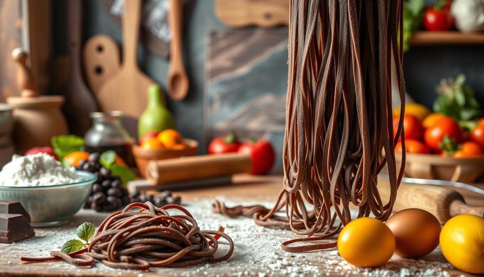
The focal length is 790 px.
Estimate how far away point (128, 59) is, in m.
1.516
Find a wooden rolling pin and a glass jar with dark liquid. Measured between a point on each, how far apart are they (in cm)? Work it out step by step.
Wooden rolling pin: at (197, 167), depth ≈ 125.9 cm
Glass jar with dark liquid: at (109, 135), depth ≈ 134.5 cm
Offset in the image plane ≈ 16.3 cm
Depth offset = 134.5 − 125.9 = 8.6 cm
Distance = √(offset in the image plane² + depth offset²) = √(16.3² + 8.6²) = 18.4 cm
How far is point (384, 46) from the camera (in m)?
0.918
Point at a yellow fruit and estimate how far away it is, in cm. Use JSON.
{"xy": [366, 242], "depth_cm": 87.6}
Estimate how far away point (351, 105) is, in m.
0.927
